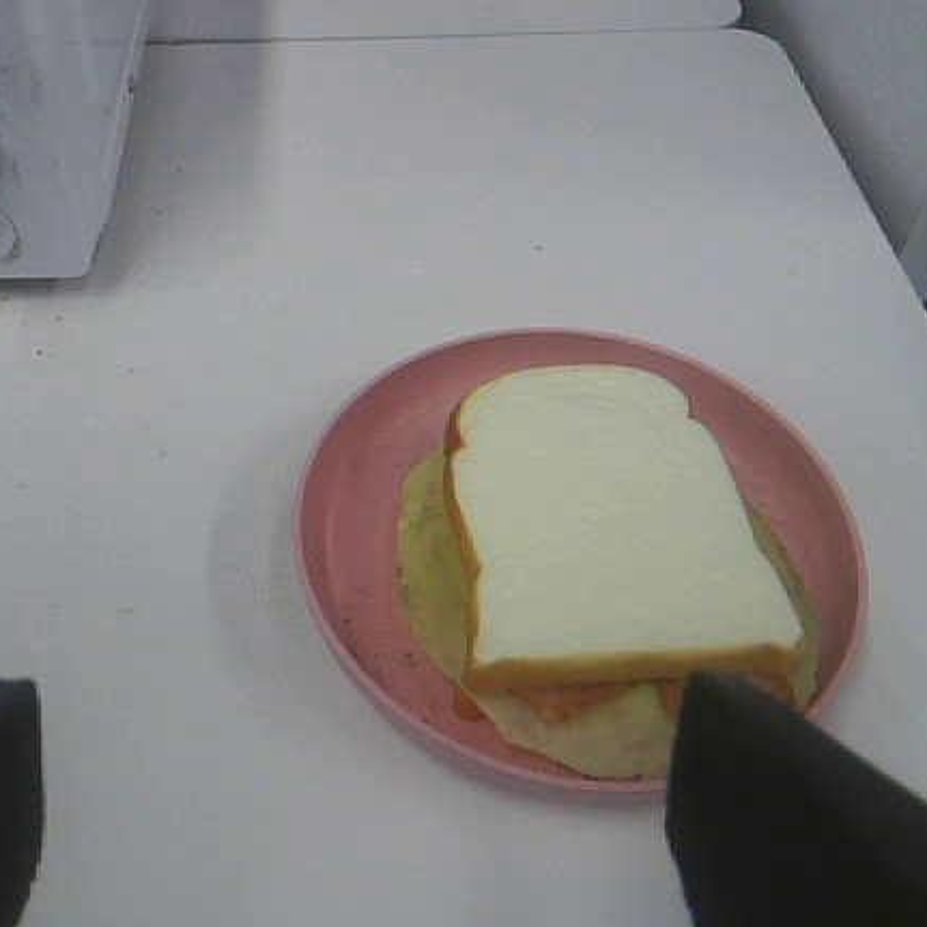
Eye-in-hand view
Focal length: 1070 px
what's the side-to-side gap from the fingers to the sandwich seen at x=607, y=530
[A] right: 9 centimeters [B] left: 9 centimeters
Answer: [A] right: 9 centimeters
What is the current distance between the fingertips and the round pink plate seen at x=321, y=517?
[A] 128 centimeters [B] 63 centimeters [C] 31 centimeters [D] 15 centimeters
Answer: [C] 31 centimeters
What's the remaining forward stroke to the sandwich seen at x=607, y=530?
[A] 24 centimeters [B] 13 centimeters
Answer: [A] 24 centimeters
